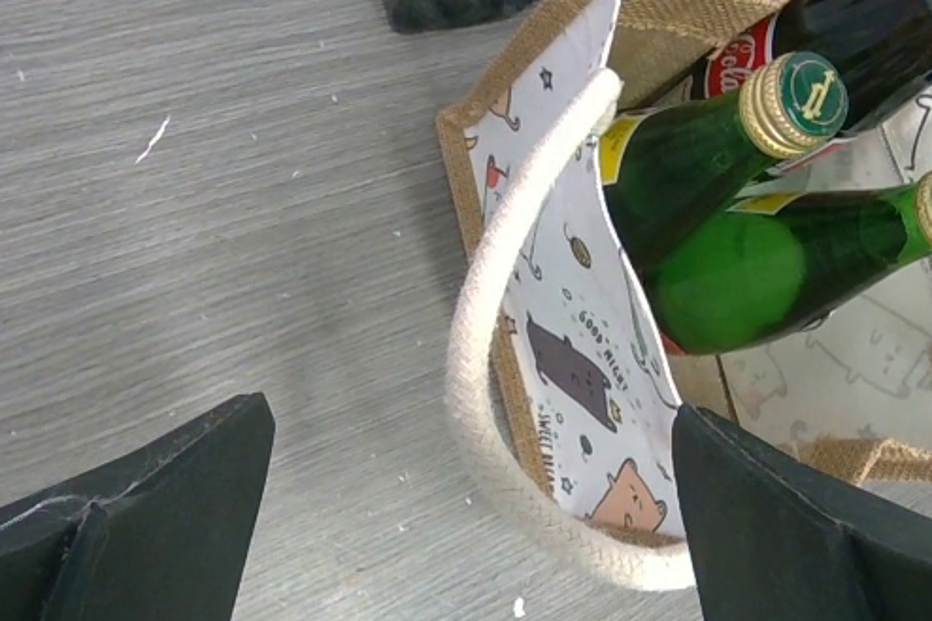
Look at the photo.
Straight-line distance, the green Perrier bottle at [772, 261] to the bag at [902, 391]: 8.6 centimetres.
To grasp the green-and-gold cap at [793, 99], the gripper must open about 3.0 centimetres.
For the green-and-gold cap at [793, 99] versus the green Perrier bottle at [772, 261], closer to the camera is the green-and-gold cap.
